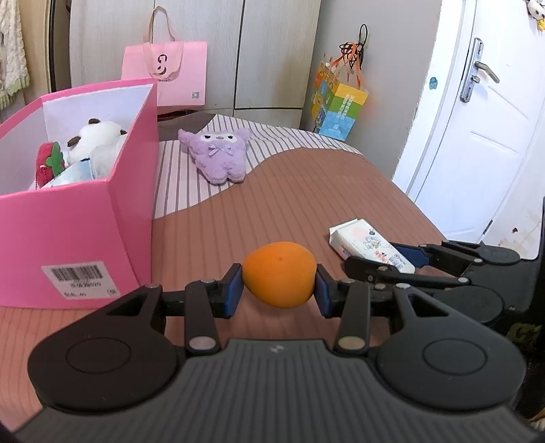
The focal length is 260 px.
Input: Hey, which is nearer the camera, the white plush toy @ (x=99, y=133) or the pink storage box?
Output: Of the pink storage box and the white plush toy @ (x=99, y=133), the one nearer the lens is the pink storage box.
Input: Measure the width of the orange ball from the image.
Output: The orange ball is approximately 0.039m in width.
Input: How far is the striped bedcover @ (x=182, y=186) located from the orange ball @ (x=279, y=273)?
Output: From the striped bedcover @ (x=182, y=186) to the orange ball @ (x=279, y=273) it is 0.207m.
